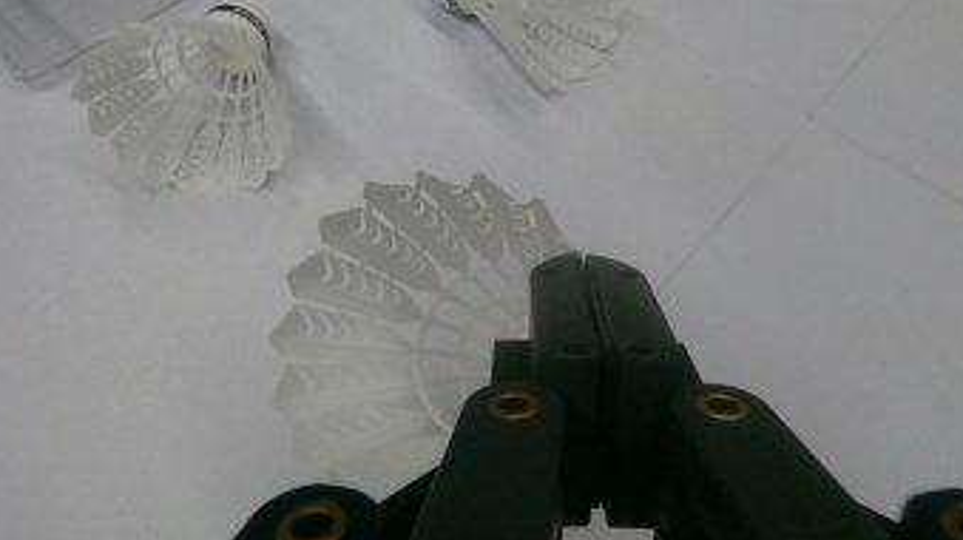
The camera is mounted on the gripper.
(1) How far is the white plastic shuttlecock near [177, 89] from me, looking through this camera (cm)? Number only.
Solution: 22.8
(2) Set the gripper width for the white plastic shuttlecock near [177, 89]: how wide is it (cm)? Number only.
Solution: 6.5
